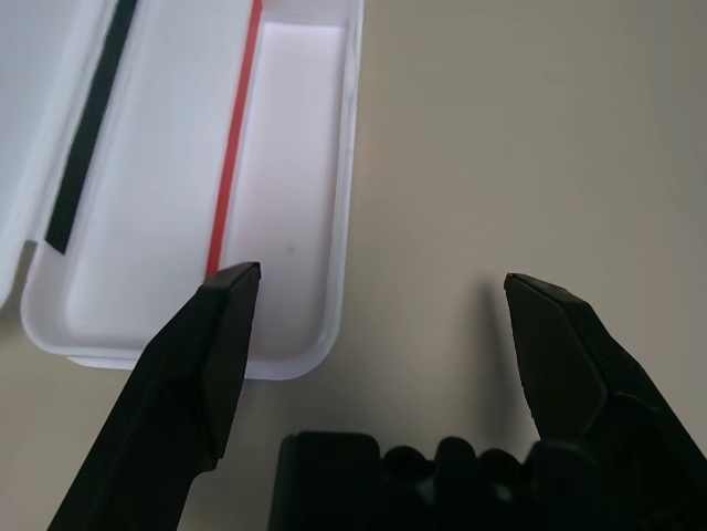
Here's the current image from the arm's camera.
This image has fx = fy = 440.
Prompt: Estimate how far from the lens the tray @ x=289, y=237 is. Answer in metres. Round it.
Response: about 0.13 m

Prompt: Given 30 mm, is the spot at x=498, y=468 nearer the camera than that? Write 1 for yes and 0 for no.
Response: 0

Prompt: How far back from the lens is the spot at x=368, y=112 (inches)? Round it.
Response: about 6 in

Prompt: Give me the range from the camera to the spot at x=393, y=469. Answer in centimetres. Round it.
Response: about 6 cm

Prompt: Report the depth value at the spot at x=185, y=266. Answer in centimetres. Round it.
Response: about 13 cm

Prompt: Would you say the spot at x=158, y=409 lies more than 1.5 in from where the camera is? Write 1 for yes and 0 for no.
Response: 1

